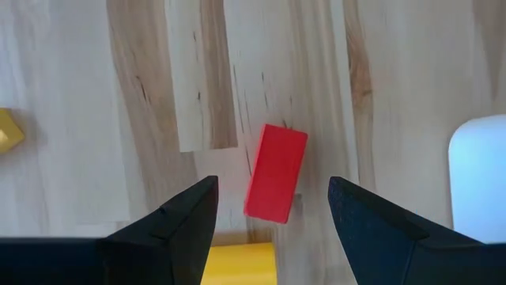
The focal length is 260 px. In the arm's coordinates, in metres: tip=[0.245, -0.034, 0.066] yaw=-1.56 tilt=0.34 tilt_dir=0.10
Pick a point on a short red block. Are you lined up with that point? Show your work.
Short red block: at (276, 172)
Going straight down, the gripper lands at: (273, 174)
Offset right in the picture ≈ 0.002 m
Offset up in the picture ≈ 0.002 m
Picture right, in the arm's axes = (cos(yaw), sin(yaw)) = (cos(-1.56), sin(-1.56)) = (0.011, -1.000)
Picture up, in the arm's axes = (-sin(yaw), cos(yaw)) = (1.000, 0.011)
Move = offset right * picture right + offset up * picture up = 0.002 * (0.011, -1.000) + 0.002 * (1.000, 0.011) = (0.002, -0.002) m
Target = tip + move = (0.245, -0.034) + (0.002, -0.002) = (0.247, -0.036) m
Distance to move = sqrt(0.002^2 + (-0.002)^2) = 0.003 m
Lined up (within 0.02 m)? 0.003 < 0.02, so yes
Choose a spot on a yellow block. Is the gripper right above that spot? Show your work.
Yellow block: at (239, 265)
Going straight down, the gripper lands at: (273, 174)
Offset right in the picture ≈ -0.024 m
Offset up in the picture ≈ -0.063 m
Picture right, in the arm's axes = (cos(yaw), sin(yaw)) = (cos(-1.56), sin(-1.56)) = (0.011, -1.000)
Picture up, in the arm's axes = (-sin(yaw), cos(yaw)) = (1.000, 0.011)
Move = offset right * picture right + offset up * picture up = -0.024 * (0.011, -1.000) + (-0.063) * (1.000, 0.011) = (-0.063, 0.023) m
Target = tip + move = (0.245, -0.034) + (-0.063, 0.023) = (0.182, -0.011) m
Distance to move = sqrt((-0.063)^2 + 0.023^2) = 0.067 m
Lined up (within 0.02 m)? 0.067 >= 0.02, so no
